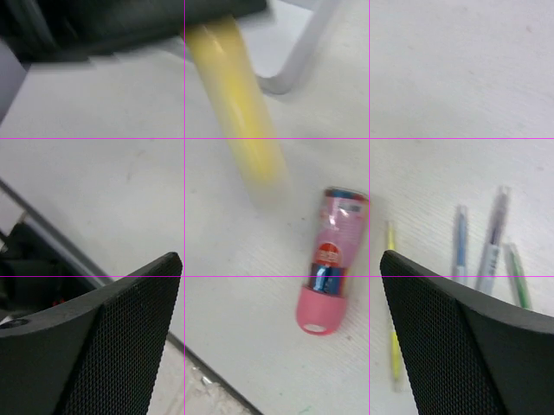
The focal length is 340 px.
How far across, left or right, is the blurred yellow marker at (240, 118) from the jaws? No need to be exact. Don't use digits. Left by eighteen millimetres.
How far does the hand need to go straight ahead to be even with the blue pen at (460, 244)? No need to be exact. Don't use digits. Eighty-seven millimetres.
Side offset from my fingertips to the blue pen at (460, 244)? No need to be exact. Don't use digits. Right by one hundred fifty-six millimetres.
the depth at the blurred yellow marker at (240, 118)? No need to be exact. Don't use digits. One hundred fifty-two millimetres.
